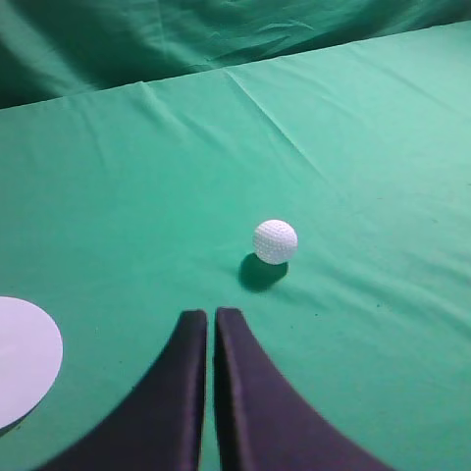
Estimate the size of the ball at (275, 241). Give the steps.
True size ~ 3.9 cm
Endpoints: (275, 220), (275, 264)
Size in the image = 264 - 220 = 44 px
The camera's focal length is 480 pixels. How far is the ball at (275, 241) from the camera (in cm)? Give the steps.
Depth = focal length * true size / size in the image = 480 * 3.9 / 44 = 42.5 cm
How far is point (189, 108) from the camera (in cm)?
66.3
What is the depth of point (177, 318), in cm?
40.1
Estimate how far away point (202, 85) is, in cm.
71.0
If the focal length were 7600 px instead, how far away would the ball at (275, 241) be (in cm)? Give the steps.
Depth = focal length * true size / size in the image = 7600 * 3.9 / 44 = 673.6 cm
